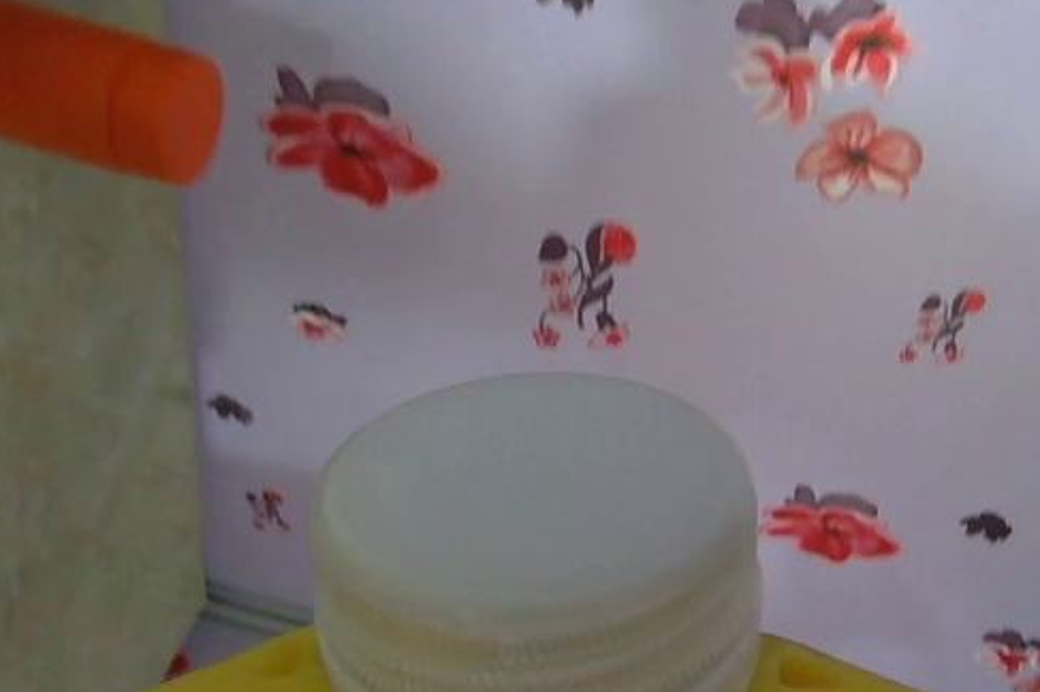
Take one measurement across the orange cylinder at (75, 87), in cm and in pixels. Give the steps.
True span ≈ 4.9 cm
Endpoints: (57, 153), (94, 23)
Span in the image = sqrt((94 - 57)^2 + (153 - 23)^2) = 135 px
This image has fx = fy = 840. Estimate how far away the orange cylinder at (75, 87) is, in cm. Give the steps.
Depth = focal length * true span / span in the image = 840 * 4.9 / 135 = 30.5 cm
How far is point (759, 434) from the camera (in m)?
0.659
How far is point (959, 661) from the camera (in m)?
0.820
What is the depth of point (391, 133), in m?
0.533
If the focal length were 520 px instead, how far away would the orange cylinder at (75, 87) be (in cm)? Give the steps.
Depth = focal length * true span / span in the image = 520 * 4.9 / 135 = 18.9 cm
